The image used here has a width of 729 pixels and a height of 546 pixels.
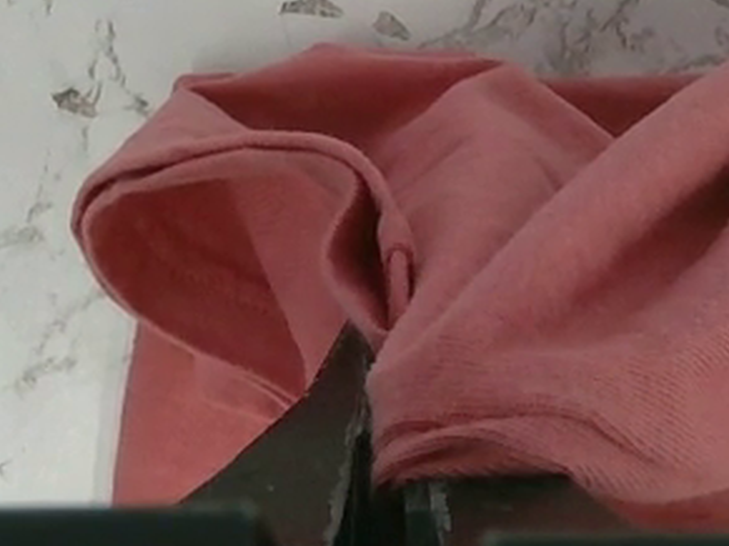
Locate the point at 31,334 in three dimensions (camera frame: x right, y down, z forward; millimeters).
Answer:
(-83, 15, 249)

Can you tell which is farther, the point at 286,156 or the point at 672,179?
the point at 286,156

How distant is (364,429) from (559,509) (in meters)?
0.025

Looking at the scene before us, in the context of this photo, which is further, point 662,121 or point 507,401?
point 662,121

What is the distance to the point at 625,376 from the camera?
4.27 inches

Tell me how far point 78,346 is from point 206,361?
1.58 inches

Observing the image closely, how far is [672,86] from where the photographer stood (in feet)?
0.755

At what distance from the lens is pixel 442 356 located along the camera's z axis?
0.375ft

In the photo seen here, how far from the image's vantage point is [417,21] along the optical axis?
238 millimetres

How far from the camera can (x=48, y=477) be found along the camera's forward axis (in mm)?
253

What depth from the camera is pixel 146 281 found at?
20.5 centimetres

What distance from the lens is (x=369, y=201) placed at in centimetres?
16.1

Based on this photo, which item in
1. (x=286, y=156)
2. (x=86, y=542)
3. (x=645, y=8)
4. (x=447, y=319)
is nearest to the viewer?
(x=86, y=542)

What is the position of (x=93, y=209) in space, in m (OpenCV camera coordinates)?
(-0.050, -0.012, 0.184)

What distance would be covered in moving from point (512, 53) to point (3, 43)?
12.5 cm

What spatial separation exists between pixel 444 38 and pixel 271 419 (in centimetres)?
10.1

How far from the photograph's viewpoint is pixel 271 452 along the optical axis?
9.2 centimetres

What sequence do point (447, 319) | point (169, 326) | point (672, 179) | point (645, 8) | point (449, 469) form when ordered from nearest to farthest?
point (449, 469) < point (447, 319) < point (672, 179) < point (169, 326) < point (645, 8)

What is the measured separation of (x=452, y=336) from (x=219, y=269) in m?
0.100

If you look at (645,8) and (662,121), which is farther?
(645,8)

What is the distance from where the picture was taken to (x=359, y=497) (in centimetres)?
8.1

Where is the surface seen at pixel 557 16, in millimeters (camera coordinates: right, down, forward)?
(48, -63, 237)

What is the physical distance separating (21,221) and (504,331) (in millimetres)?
166
